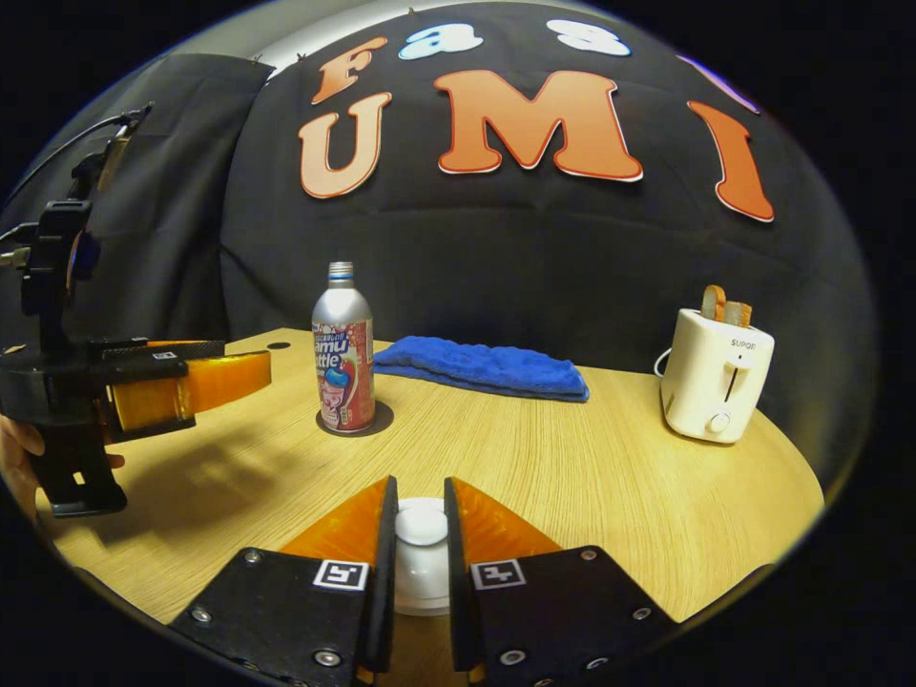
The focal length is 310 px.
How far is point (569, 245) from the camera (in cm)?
44.7
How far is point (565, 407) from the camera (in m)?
0.385
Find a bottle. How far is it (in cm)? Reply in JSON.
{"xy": [343, 354], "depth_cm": 29.7}
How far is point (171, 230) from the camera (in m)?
0.652
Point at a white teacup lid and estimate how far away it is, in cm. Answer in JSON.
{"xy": [421, 526], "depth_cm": 11.0}
